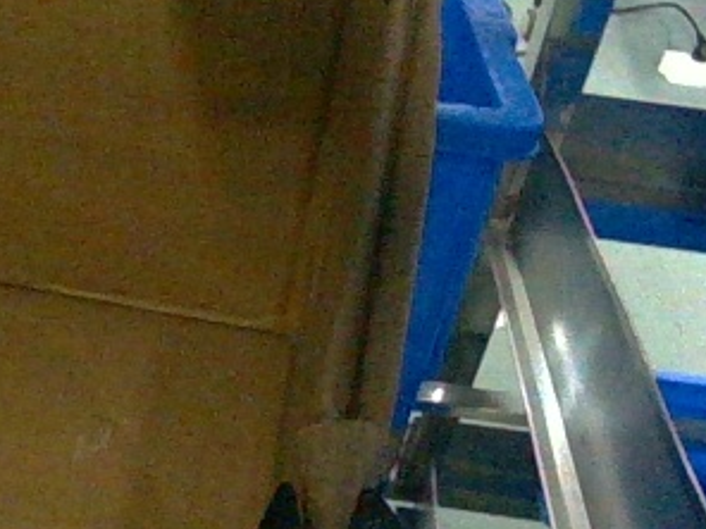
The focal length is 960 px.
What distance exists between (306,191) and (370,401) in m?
0.172

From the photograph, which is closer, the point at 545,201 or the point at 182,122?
the point at 182,122

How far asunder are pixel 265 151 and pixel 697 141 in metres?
0.573

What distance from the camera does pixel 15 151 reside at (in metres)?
0.280

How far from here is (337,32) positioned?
0.794ft

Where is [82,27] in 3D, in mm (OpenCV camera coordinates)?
(-72, -63, 246)

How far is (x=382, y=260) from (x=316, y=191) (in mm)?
147

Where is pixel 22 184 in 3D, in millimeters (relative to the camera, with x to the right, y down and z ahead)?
(-104, -25, 290)

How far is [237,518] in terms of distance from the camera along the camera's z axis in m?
0.289

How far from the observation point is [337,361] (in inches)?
4.66

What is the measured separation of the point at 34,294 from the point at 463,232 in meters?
0.184

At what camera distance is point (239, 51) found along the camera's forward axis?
0.248 m

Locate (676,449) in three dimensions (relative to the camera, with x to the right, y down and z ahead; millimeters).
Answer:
(132, 77, 409)

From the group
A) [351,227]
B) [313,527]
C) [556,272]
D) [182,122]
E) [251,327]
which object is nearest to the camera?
[313,527]

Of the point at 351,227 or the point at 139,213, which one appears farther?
the point at 139,213

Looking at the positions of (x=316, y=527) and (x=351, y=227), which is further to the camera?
(x=351, y=227)

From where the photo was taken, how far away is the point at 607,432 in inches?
19.35

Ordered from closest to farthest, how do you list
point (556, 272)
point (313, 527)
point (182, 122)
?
point (313, 527), point (182, 122), point (556, 272)

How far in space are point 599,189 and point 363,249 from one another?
668mm

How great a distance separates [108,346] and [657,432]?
249mm

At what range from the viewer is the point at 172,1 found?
238mm

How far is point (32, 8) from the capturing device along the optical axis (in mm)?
243

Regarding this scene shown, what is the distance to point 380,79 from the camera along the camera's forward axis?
17.4 cm
